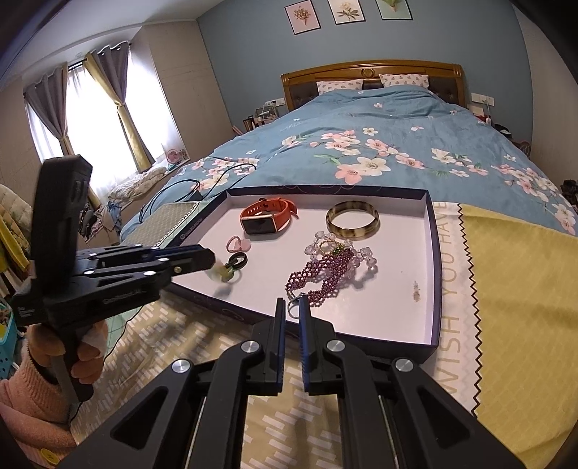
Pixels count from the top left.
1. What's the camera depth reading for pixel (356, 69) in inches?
58.6 inches
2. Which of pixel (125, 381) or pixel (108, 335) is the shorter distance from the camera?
pixel (125, 381)
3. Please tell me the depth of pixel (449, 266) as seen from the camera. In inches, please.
6.8 inches
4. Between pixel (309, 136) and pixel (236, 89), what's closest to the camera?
pixel (309, 136)
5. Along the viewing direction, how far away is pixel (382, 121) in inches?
35.3 inches
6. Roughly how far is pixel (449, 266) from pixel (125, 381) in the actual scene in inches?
13.6 inches
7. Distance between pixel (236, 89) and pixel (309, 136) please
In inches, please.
90.4 inches
